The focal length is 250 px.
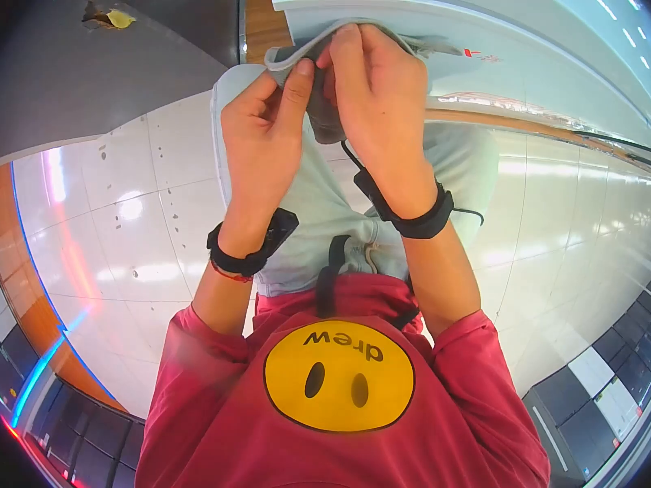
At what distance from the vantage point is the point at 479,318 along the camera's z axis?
0.264m

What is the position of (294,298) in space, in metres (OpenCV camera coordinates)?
(-0.057, 0.100, 0.452)

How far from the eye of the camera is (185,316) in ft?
0.951

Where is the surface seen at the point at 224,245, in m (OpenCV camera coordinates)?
(-0.098, 0.002, 0.230)

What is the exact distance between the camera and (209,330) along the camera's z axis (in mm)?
283

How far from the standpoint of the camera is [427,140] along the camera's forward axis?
0.533m

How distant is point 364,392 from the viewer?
0.737 feet

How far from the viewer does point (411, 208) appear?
206 millimetres

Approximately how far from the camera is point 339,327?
0.339m

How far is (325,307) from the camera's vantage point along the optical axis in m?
0.409

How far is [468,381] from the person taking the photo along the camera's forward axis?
0.681 ft

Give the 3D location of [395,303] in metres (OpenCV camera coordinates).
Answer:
(0.132, 0.115, 0.454)
